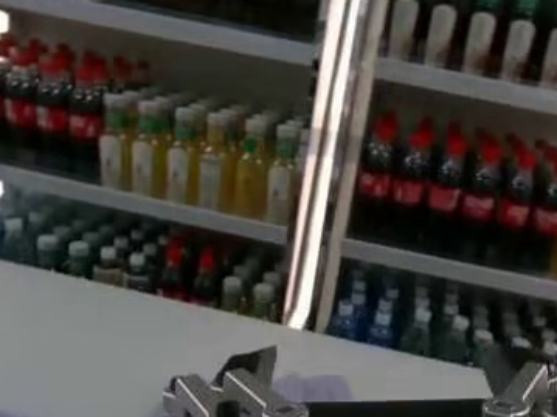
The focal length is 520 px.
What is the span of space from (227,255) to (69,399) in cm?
83.4

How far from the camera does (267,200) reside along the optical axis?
3.557ft

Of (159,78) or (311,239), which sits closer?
(311,239)

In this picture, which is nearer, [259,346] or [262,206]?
[259,346]

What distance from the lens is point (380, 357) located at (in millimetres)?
494

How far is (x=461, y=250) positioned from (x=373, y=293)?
0.275 metres

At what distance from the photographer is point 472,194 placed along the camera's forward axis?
3.187 ft

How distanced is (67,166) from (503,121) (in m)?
1.012

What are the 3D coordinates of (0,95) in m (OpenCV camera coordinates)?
(-0.567, -0.231, 1.198)

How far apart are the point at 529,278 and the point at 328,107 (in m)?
0.513

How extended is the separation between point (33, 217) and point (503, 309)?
1.134 metres

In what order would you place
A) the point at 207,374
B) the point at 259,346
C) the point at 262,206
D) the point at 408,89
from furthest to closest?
the point at 408,89, the point at 262,206, the point at 259,346, the point at 207,374

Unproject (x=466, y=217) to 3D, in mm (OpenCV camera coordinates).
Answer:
(373, 17, 983)

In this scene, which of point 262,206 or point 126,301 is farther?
point 262,206

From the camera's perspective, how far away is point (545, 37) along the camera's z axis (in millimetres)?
923

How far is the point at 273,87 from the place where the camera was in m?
1.374

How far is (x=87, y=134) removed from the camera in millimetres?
1161

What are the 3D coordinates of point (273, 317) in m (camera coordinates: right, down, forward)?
(-0.008, 0.233, 1.108)

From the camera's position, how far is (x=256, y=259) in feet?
4.140

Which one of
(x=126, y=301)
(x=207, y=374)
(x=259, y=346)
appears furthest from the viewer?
(x=126, y=301)

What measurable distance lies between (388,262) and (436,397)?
574 mm

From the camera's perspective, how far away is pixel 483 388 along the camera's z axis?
45.9 cm

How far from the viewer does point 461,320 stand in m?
1.021
